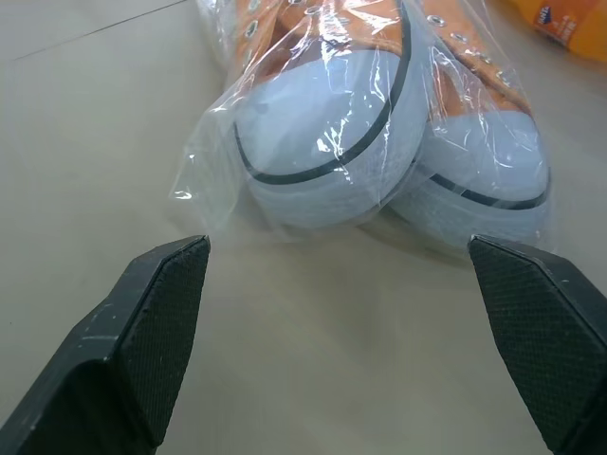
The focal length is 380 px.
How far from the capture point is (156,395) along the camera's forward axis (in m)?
0.067

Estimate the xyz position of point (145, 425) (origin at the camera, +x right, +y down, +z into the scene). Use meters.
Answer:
(-0.027, 0.034, 0.064)

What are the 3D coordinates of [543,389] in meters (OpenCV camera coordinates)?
(0.046, 0.031, 0.070)

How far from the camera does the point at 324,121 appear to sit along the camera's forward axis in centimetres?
11.1

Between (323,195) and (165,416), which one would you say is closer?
(165,416)

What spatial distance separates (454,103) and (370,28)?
40mm

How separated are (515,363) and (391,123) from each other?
0.071m

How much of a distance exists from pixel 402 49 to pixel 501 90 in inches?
2.00

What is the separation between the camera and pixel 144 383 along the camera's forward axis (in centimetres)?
6.3

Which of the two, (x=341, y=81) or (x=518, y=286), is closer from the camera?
(x=518, y=286)

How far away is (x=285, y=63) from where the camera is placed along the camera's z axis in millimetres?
128

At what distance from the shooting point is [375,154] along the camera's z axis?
4.38 inches

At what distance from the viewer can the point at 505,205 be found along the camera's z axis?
13.1 centimetres

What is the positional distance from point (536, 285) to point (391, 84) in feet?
0.238

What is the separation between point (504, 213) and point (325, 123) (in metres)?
0.073

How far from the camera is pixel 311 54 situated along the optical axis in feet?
0.411

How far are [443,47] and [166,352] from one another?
136 millimetres

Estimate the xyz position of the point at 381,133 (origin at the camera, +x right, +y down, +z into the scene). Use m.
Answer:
(0.023, -0.029, 0.111)

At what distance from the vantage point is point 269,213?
5.06 inches

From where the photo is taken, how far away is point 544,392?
0.070 metres

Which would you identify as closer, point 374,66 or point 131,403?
point 131,403
